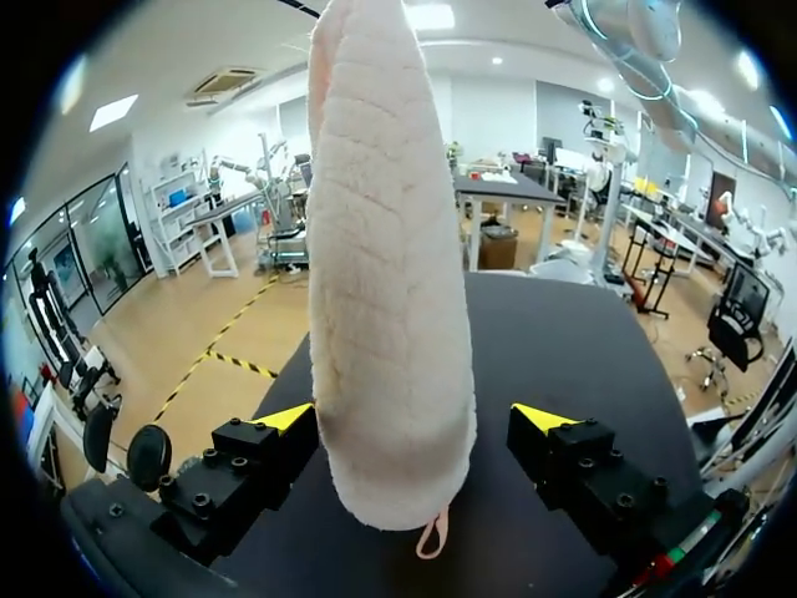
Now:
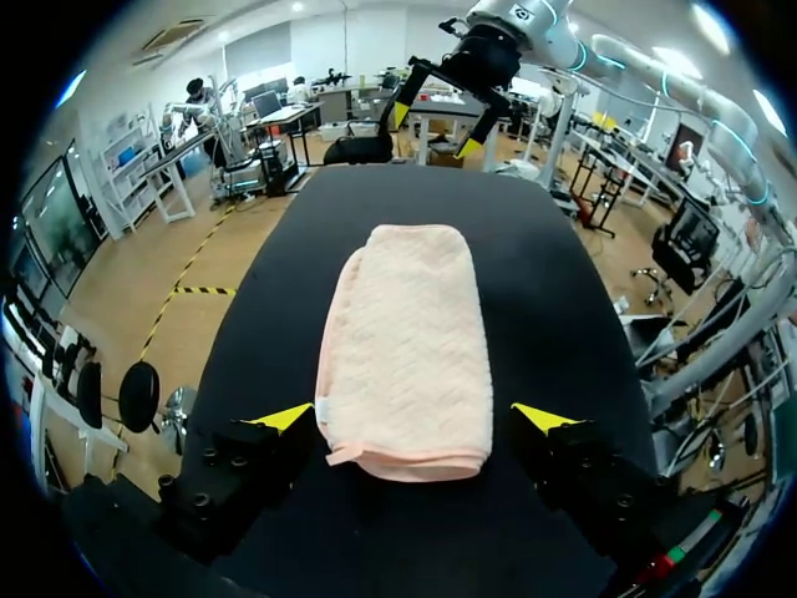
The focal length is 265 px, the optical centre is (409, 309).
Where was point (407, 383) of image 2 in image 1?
out of view
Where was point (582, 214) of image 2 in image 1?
[636, 298]
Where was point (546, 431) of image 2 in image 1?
on the gripper
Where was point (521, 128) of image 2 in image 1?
[568, 205]
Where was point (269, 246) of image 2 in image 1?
[284, 383]
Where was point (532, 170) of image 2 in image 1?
[584, 251]
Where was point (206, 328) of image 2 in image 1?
[232, 403]
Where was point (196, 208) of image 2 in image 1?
[240, 270]
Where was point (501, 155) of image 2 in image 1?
[552, 236]
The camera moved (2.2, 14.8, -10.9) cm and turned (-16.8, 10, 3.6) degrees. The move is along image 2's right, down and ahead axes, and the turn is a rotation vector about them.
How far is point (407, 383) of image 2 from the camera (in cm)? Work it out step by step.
Same point in image 1: out of view, so can't triangulate
Depth by eye ≈ 27.8 cm
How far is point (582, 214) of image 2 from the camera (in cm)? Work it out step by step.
Same point in image 1: (636, 298)
Lens distortion: too large to triangulate
Depth by eye ≈ 193.3 cm
